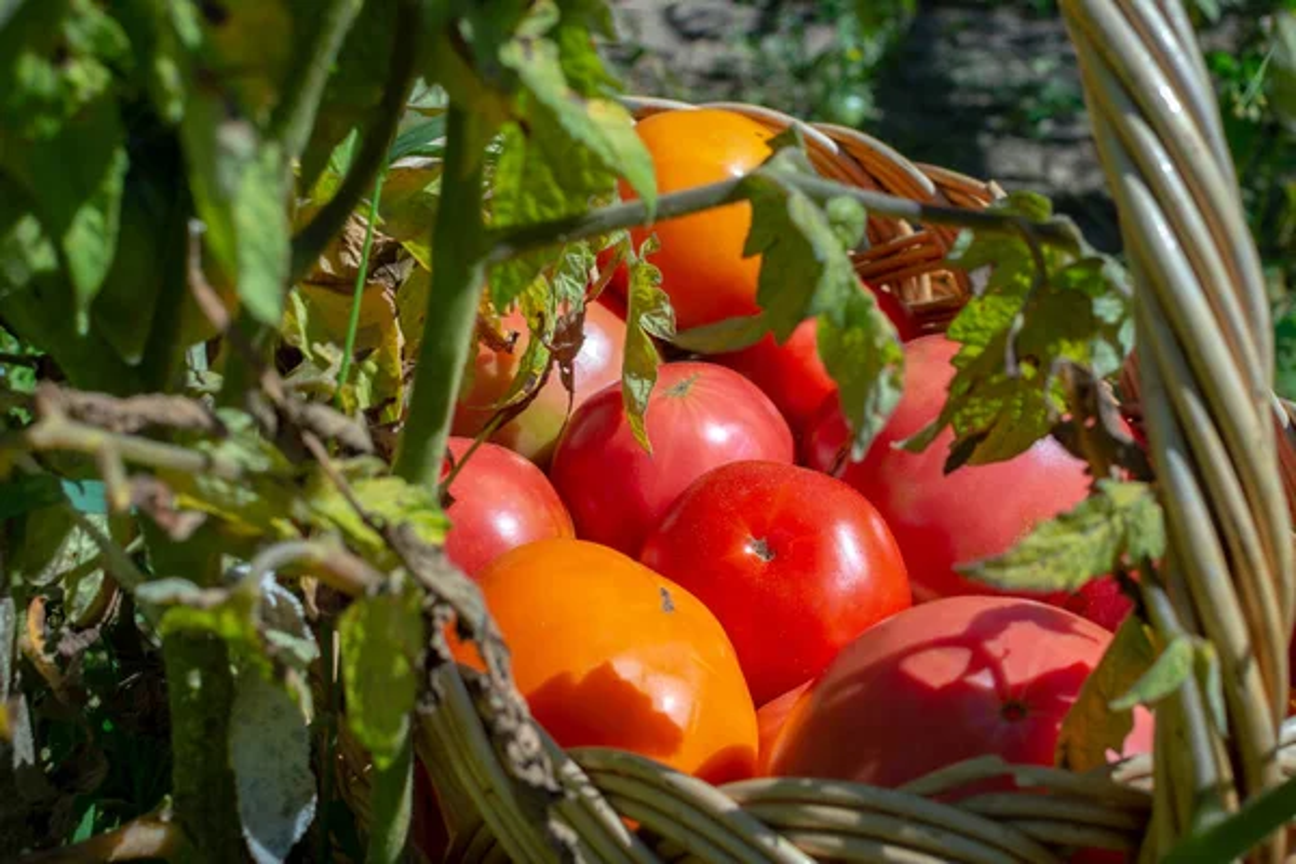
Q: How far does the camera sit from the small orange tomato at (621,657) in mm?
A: The camera sees the small orange tomato at (621,657) at a depth of 645 mm.
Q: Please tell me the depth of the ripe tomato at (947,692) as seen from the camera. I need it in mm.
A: In camera coordinates, the ripe tomato at (947,692) has a depth of 619 mm.
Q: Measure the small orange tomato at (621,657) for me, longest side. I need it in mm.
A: Lengthwise, the small orange tomato at (621,657) comes in at around 95 mm.
